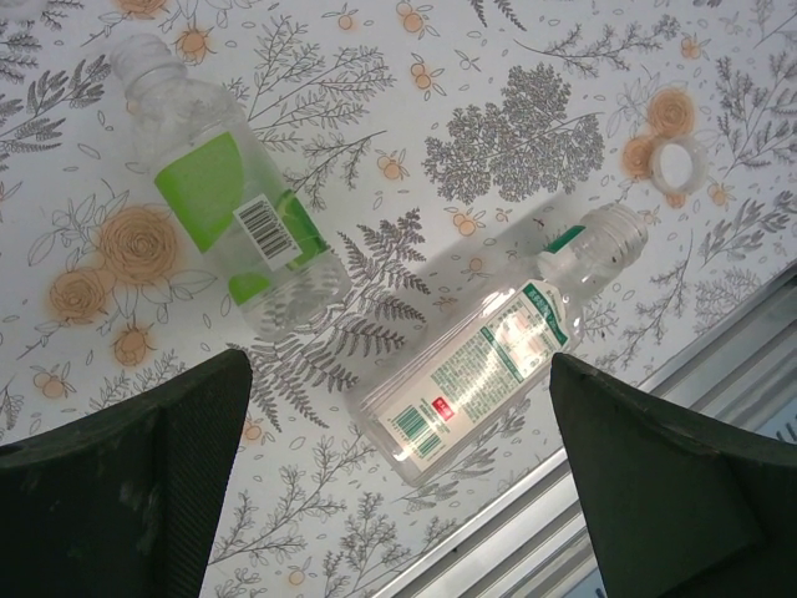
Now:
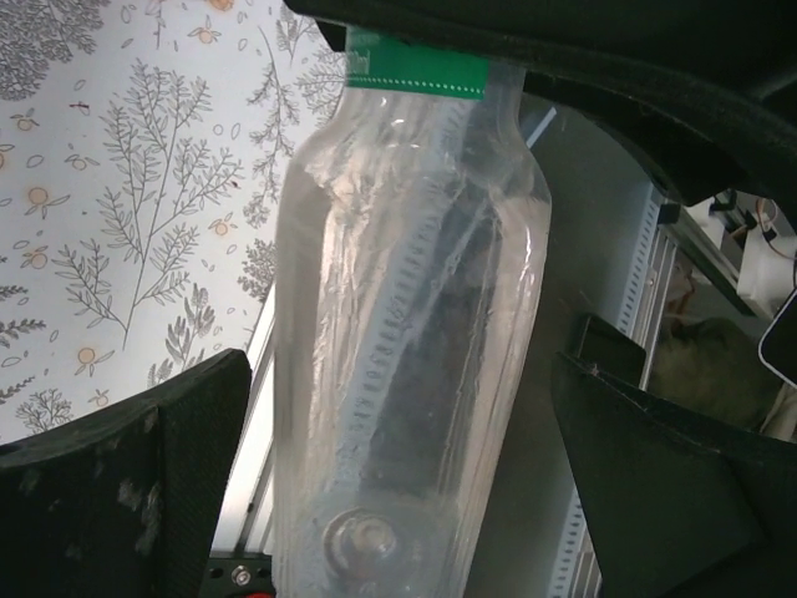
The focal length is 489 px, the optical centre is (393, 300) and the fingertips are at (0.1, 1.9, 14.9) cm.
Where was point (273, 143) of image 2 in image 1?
[650, 321]
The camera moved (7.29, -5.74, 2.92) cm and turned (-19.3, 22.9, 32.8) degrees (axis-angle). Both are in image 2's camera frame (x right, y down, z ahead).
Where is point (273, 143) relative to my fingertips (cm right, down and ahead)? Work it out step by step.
Same point in image 1: (650, 321)
Lens distortion: small
Without the rotation = (650, 321) rotated by (19.3, -22.9, -32.8) degrees = (379, 78)
Parallax in x = 379 - 273 = 106 px
Pixels from centre = 379 - 393 = -14 px
Depth = (focal length * move right - pixels from centre * move ahead) / parallax = (489 * 7.29 - (-14) * 2.92) / 106 = (3564.81 - (-40.88)) / 106 = 3605.69 / 106 = 34.0 cm
Right of the camera = (x - centre x) * depth / focal length = (273 - 393) * 34.0 / 489 = -8.3 cm
Down from the camera = (y - centre y) * depth / focal length = (143 - 300) * 34.0 / 489 = -10.9 cm
From the fingertips = (right, down, depth) - fingertips = (-8.3, -10.9, 34.0) - (0.1, 1.9, 14.9) = (-8.4, -12.8, 19.1) cm
Is that point where the fingertips would close? no
